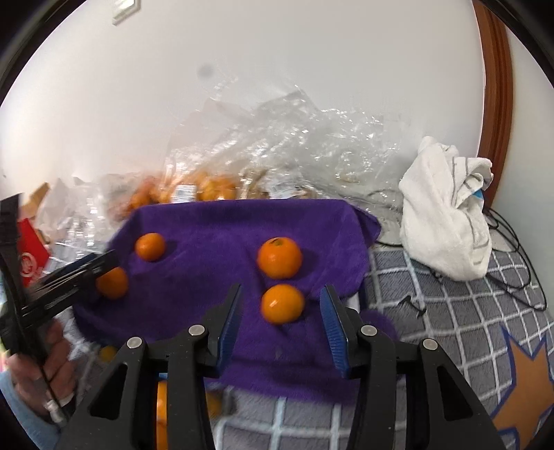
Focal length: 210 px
Operator: How far does the camera sit from the towel at (x=214, y=241)? Answer in a sentence.
Robot: The camera is separated from the towel at (x=214, y=241) by 26.8 centimeters.
Operator: I'm wondering whether the small orange at (x=279, y=257) is less wide than 2 centimeters.
Robot: no
Operator: What distance is the small orange at (x=279, y=257) from the camera at? Answer in a sentence.
Robot: The small orange at (x=279, y=257) lies at roughly 19.8 centimeters from the camera.
Operator: i need the depth for the white cloth at (x=445, y=233)
Answer in a sentence.
Robot: The white cloth at (x=445, y=233) lies at roughly 16.8 centimeters from the camera.
